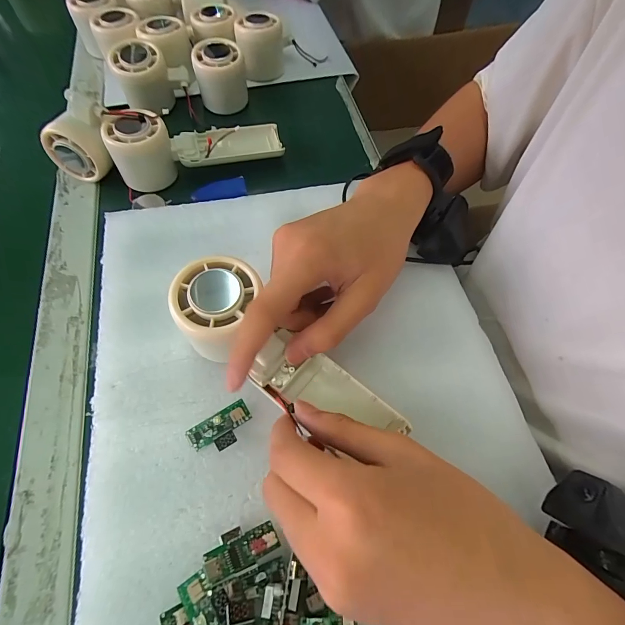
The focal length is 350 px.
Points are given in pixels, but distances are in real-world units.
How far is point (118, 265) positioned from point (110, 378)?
96mm

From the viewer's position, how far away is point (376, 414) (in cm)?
21.6

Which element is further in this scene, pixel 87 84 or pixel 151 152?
pixel 87 84

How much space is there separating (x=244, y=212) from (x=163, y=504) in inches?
9.20

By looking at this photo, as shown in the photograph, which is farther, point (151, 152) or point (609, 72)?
point (151, 152)

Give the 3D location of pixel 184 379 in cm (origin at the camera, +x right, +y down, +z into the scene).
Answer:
(-8.6, 4.5, 23.6)

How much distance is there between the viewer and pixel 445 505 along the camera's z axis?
0.141m

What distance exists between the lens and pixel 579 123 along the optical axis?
7.70 inches

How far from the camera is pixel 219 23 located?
0.423m

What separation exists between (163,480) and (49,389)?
129mm

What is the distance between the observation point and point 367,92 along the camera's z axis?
0.738 metres

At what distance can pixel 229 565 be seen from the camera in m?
0.174

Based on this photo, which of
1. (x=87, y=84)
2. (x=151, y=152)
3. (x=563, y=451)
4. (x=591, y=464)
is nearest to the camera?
(x=591, y=464)

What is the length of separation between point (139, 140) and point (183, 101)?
0.159m

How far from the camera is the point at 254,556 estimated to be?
18.1cm

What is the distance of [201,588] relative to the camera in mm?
174

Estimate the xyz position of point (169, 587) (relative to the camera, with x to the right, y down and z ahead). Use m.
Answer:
(-0.074, 0.142, 0.181)

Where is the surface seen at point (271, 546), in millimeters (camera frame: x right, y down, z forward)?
(-21, 123, 185)

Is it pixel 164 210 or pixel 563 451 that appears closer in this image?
pixel 563 451

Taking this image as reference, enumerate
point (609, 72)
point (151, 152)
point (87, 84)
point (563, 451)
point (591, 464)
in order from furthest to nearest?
point (87, 84), point (151, 152), point (563, 451), point (591, 464), point (609, 72)

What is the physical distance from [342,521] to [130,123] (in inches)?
14.51

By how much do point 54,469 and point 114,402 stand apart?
0.215ft

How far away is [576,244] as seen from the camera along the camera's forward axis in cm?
20.0
